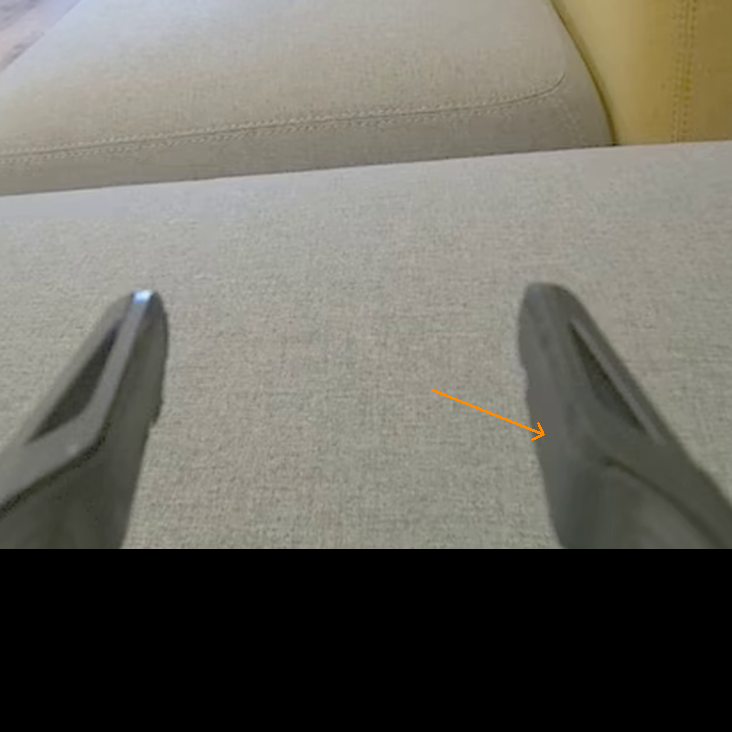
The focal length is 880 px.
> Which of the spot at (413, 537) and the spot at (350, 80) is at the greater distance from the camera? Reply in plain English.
The spot at (350, 80) is more distant.
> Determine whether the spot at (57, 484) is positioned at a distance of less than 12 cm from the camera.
yes
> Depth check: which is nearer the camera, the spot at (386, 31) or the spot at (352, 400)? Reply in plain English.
The spot at (352, 400) is closer to the camera.
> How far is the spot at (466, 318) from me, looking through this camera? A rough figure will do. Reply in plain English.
Somewhere near 34 cm.
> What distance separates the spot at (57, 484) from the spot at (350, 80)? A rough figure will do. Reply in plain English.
Best guess: 62 cm.
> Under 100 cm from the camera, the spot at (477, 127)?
yes
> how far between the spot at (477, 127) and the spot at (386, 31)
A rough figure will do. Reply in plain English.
I get 14 cm.
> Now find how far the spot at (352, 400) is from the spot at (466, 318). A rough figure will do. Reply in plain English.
I'd say 6 cm.
